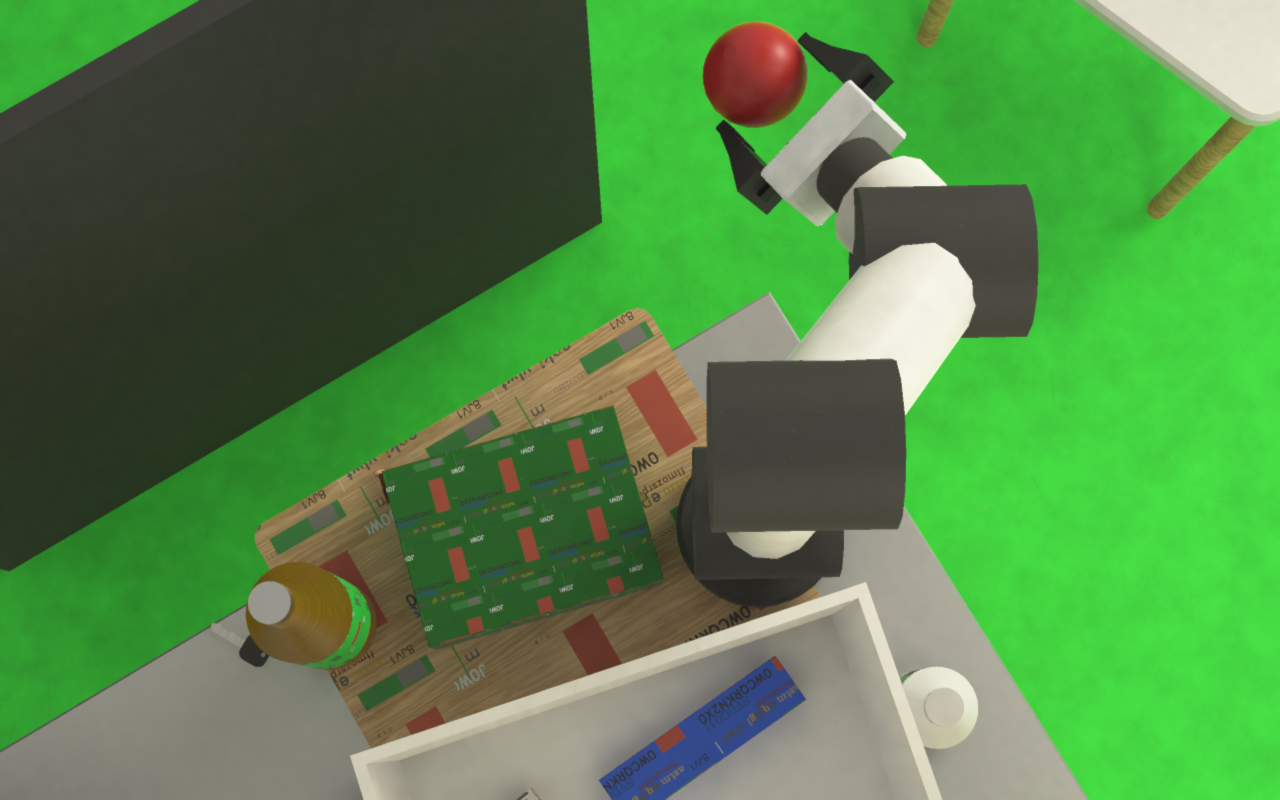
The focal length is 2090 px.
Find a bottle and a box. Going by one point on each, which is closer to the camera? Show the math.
Bottle: pixel (310, 617), depth ≈ 153.2 cm
Box: pixel (706, 736), depth ≈ 170.7 cm
Comparison: 153.2 < 170.7
Closer to the camera: bottle
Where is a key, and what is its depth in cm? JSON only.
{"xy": [245, 646], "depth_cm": 175.4}
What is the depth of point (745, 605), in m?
1.746
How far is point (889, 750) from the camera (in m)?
1.665
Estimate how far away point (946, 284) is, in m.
1.359
